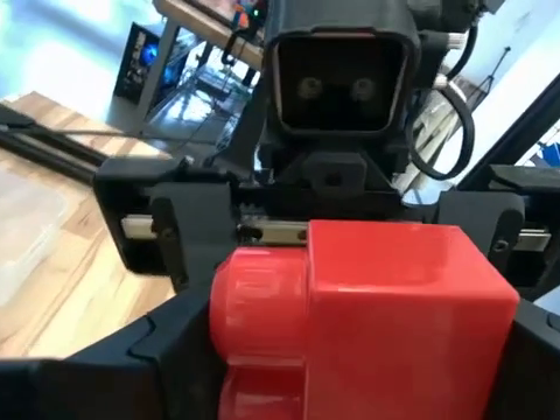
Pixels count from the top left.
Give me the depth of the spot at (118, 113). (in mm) 2398 mm
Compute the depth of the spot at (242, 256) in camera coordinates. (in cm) 8.2 cm
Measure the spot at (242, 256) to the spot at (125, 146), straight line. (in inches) 29.5 in
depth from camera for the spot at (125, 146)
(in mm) 759 mm
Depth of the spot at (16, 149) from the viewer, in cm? 61.4 cm
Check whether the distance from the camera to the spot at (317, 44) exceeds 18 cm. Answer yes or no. No
